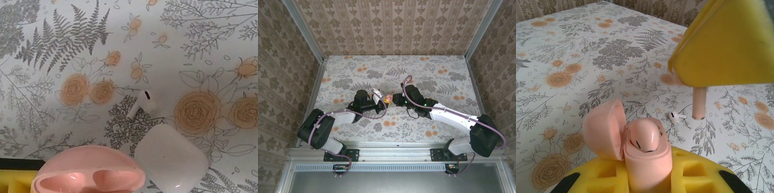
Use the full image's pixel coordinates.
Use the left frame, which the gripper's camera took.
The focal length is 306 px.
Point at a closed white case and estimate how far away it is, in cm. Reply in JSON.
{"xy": [170, 160], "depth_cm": 23.9}
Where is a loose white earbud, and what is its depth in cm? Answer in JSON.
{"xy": [148, 101], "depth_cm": 27.9}
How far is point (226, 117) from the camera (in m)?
0.246
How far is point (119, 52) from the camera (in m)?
0.331
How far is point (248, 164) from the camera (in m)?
0.226
